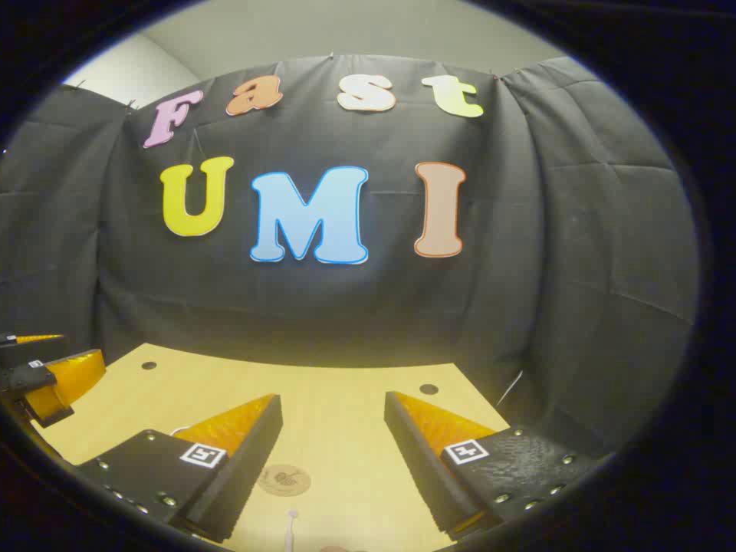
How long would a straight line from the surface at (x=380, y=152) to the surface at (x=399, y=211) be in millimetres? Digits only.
196

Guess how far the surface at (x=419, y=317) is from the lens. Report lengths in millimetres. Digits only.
740

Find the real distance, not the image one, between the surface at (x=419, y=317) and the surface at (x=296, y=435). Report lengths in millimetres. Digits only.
506

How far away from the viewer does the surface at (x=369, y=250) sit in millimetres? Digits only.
682

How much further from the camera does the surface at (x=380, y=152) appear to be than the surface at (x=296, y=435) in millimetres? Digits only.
251

